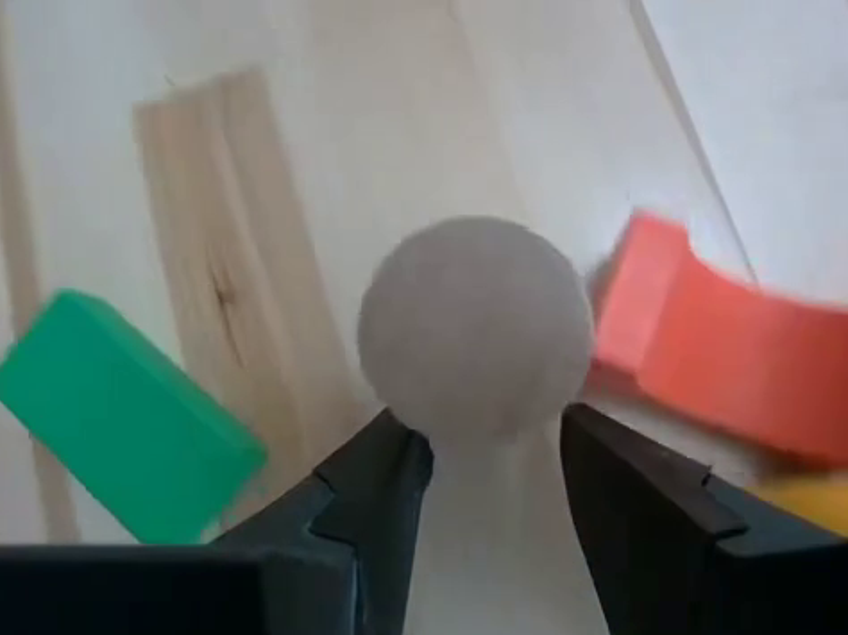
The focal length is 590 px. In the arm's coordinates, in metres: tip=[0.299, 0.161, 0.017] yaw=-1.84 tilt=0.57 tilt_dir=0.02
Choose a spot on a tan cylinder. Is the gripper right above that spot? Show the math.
Tan cylinder: at (473, 331)
Spot straight below the gripper: (494, 425)
Error right in the picture ≈ 0.001 m
Error up in the picture ≈ 0.012 m
Picture right, in the arm's axes = (cos(yaw), sin(yaw)) = (cos(-1.84), sin(-1.84)) = (-0.266, -0.964)
Picture up, in the arm's axes = (-sin(yaw), cos(yaw)) = (0.964, -0.266)
Move = error right × picture right + error up × picture up = 0.001 × (-0.266, -0.964) + 0.012 × (0.964, -0.266) = (0.011, -0.004) m
Goal = tip + move = (0.299, 0.161) + (0.011, -0.004) = (0.310, 0.157) m
Length of the move = √(0.011² + (-0.004)²) = 0.012 m
Lined up (within 0.02 m)? 0.012 < 0.02, so yes
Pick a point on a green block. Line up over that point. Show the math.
Green block: at (117, 415)
Spot straight below the gripper: (494, 425)
Error right in the picture ≈ -0.083 m
Error up in the picture ≈ 0.002 m
Picture right, in the arm's axes = (cos(yaw), sin(yaw)) = (cos(-1.84), sin(-1.84)) = (-0.266, -0.964)
Picture up, in the arm's axes = (-sin(yaw), cos(yaw)) = (0.964, -0.266)
Move = error right × picture right + error up × picture up = -0.083 × (-0.266, -0.964) + 0.002 × (0.964, -0.266) = (0.024, 0.079) m
Goal = tip + move = (0.299, 0.161) + (0.024, 0.079) = (0.323, 0.240) m
Length of the move = √(0.024² + 0.079²) = 0.083 m
Lined up to begin with (within 0.02 m)? 0.083 ≥ 0.02, so no
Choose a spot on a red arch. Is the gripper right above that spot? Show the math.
Red arch: at (786, 365)
Spot straight below the gripper: (494, 425)
Error right in the picture ≈ 0.055 m
Error up in the picture ≈ 0.011 m
Picture right, in the arm's axes = (cos(yaw), sin(yaw)) = (cos(-1.84), sin(-1.84)) = (-0.266, -0.964)
Picture up, in the arm's axes = (-sin(yaw), cos(yaw)) = (0.964, -0.266)
Move = error right × picture right + error up × picture up = 0.055 × (-0.266, -0.964) + 0.011 × (0.964, -0.266) = (-0.004, -0.056) m
Goal = tip + move = (0.299, 0.161) + (-0.004, -0.056) = (0.295, 0.105) m
Length of the move = √((-0.004)² + (-0.056)²) = 0.056 m
Lined up (within 0.02 m)? 0.056 ≥ 0.02, so no
